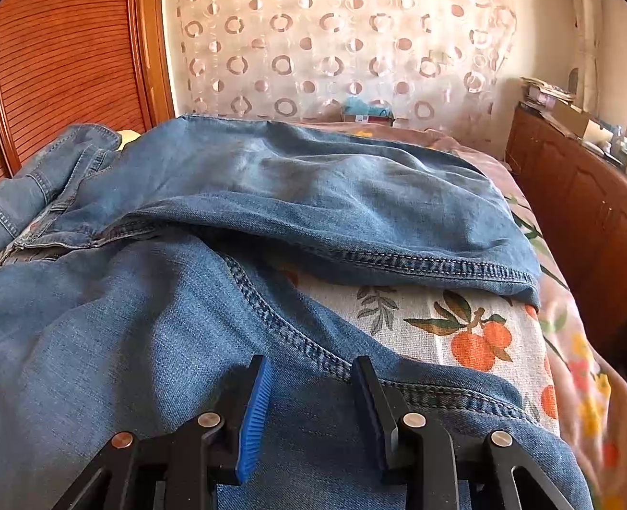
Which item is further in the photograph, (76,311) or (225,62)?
(225,62)

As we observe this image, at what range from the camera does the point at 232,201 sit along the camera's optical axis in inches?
6.69

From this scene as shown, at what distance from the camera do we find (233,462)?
0.196ft

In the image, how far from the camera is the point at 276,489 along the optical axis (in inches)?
3.28

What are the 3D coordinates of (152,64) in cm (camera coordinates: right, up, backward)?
(-107.5, 135.0, -150.8)

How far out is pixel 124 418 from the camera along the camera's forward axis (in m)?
0.091

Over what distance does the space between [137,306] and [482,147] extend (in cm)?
214.9

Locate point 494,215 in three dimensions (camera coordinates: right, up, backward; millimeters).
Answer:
(142, 35, -202)

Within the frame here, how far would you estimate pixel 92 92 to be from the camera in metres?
0.739

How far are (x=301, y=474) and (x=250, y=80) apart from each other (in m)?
2.131

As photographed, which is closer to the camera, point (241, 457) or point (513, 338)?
point (241, 457)

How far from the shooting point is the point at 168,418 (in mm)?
89

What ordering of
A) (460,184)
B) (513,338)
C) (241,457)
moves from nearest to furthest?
(241,457) → (513,338) → (460,184)

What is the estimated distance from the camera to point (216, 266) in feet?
0.480

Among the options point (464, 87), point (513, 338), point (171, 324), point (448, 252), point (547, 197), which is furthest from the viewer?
point (464, 87)

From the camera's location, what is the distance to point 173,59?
165.3 centimetres

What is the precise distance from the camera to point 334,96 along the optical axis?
175.5 cm

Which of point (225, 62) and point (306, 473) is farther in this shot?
point (225, 62)

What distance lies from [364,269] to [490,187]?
193 millimetres

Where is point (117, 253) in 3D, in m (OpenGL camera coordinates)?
(-0.124, 0.004, -0.160)

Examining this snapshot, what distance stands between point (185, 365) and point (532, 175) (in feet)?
6.303

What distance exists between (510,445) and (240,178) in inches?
9.84

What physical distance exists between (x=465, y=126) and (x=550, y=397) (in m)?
2.006
